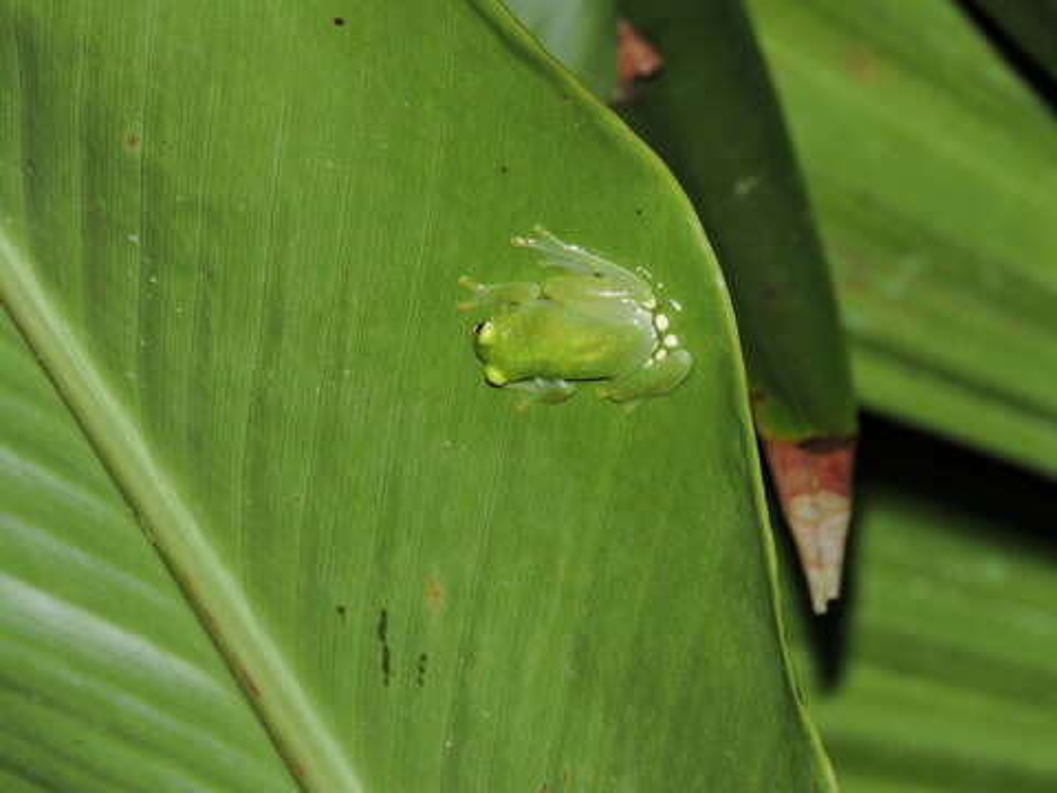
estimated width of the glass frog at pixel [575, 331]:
0.7 inches.
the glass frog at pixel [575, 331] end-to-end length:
1.1 inches.
